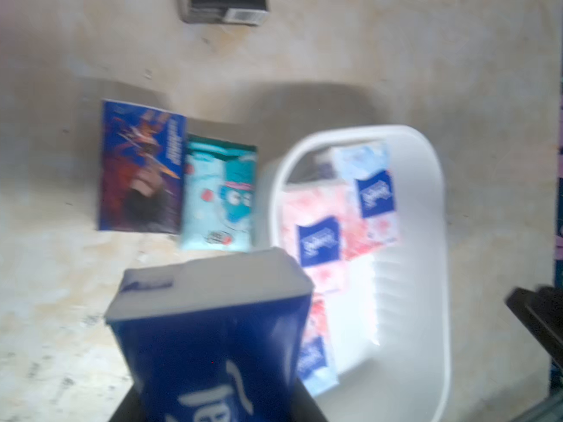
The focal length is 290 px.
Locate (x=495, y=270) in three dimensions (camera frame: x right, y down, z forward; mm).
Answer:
(274, 75, 448)

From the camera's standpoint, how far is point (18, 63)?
5.81 inches

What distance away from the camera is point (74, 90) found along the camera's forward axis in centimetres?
16.5

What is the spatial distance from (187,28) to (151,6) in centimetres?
2.8

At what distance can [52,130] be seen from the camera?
15.9cm

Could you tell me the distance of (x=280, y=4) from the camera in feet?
0.823

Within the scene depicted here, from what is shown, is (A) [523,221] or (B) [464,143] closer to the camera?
(B) [464,143]

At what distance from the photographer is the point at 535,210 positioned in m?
0.499

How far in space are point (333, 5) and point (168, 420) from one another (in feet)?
1.048

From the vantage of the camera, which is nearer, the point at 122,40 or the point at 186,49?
the point at 122,40

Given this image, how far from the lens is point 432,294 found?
28.0 centimetres

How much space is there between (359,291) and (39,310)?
0.907 feet

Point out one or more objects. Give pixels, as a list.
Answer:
- dark blue tissue packet (210,338)

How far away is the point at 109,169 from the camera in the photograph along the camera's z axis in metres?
0.153

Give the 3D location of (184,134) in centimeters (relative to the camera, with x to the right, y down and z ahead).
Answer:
(-6.4, -4.7, 18.0)

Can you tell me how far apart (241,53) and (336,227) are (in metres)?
0.149

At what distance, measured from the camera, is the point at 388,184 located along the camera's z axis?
0.231 m

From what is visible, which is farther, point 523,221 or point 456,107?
point 523,221
